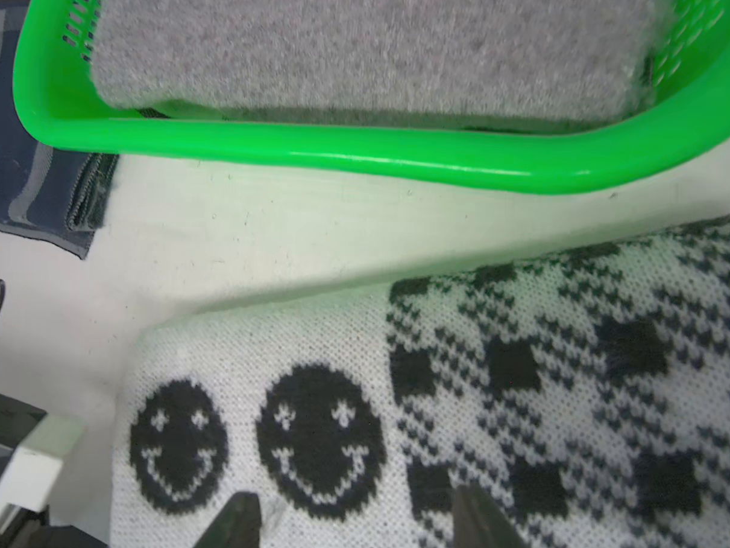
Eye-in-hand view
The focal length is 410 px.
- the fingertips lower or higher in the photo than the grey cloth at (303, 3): lower
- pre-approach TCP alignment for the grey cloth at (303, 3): left: 10mm, then up: 105mm
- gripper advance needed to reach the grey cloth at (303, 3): 161mm
